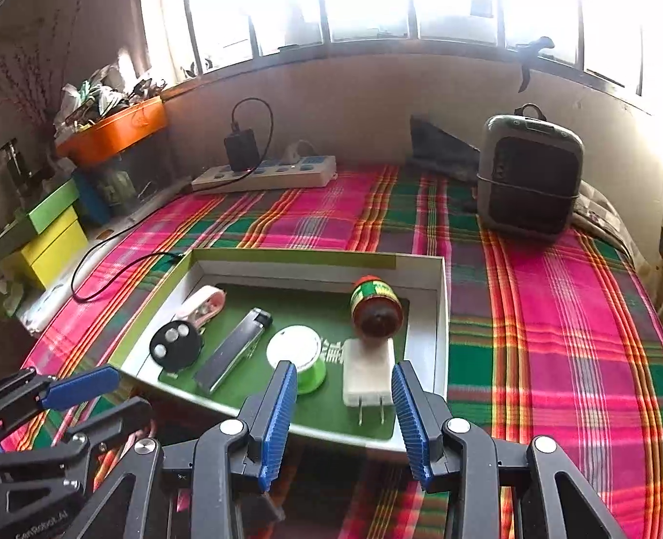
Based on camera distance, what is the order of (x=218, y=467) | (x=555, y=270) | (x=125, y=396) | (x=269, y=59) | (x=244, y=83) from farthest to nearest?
1. (x=244, y=83)
2. (x=269, y=59)
3. (x=555, y=270)
4. (x=125, y=396)
5. (x=218, y=467)

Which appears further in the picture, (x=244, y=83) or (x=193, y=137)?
(x=193, y=137)

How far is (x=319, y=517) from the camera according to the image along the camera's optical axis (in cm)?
12.2

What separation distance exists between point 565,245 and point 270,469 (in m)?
0.37

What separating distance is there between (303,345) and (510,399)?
0.14 meters

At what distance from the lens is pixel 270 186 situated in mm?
449

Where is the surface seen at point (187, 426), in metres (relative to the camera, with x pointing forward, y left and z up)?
(0.164, 0.098, -0.103)

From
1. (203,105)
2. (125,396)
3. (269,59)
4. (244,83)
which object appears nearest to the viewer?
(125,396)

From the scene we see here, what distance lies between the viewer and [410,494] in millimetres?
125

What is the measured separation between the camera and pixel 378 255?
230 millimetres

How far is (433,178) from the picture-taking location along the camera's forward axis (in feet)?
1.37

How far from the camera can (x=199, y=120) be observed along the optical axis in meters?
0.53

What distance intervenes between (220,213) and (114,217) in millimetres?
331

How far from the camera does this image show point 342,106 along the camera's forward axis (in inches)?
17.47

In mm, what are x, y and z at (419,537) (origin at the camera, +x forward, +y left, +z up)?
(104, -46, -140)

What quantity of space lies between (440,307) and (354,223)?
16.2 cm

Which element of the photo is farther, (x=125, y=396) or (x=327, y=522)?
(x=125, y=396)

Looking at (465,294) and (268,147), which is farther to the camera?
(268,147)

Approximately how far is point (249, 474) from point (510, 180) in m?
0.32

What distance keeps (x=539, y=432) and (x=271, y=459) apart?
0.554 ft

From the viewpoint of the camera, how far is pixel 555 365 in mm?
167

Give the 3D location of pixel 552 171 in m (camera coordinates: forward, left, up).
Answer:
(0.226, -0.217, 0.104)

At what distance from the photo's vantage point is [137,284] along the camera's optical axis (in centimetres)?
31.2
